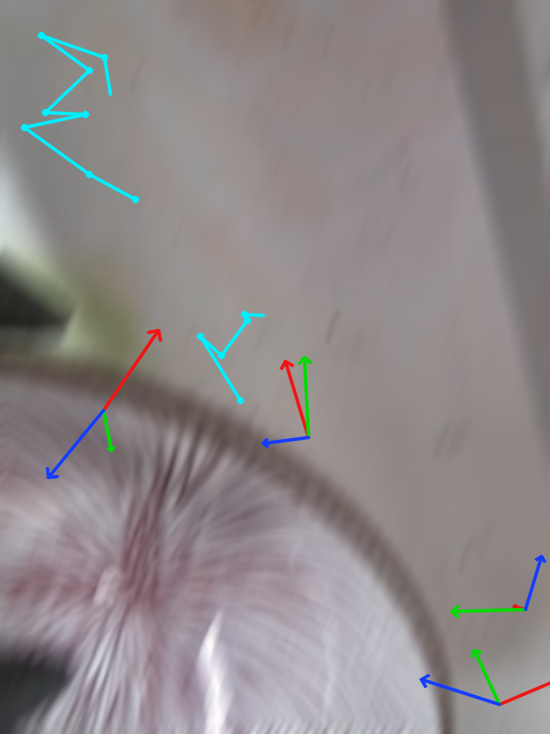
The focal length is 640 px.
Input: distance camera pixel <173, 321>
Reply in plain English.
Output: The image puts pixel <173, 321> at a depth of 132 millimetres.
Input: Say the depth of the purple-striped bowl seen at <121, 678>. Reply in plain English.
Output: The purple-striped bowl seen at <121, 678> has a depth from the camera of 132 millimetres.
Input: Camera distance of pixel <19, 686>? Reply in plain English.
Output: From the lens, pixel <19, 686> is about 81 millimetres away.
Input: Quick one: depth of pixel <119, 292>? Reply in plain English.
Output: From the viewpoint of this photo, pixel <119, 292> is 132 millimetres away.
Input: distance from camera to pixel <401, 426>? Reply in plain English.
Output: Pixel <401, 426> sits 130 millimetres from the camera.
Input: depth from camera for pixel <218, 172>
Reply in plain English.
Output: Pixel <218, 172> is at a depth of 126 millimetres.
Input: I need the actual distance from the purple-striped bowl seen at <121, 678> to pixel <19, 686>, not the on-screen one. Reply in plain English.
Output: The estimated distance from pixel <19, 686> to the purple-striped bowl seen at <121, 678> is 57 millimetres.
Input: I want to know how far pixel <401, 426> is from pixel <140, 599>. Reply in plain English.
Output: Pixel <140, 599> lies at a distance from pixel <401, 426> of about 61 millimetres.
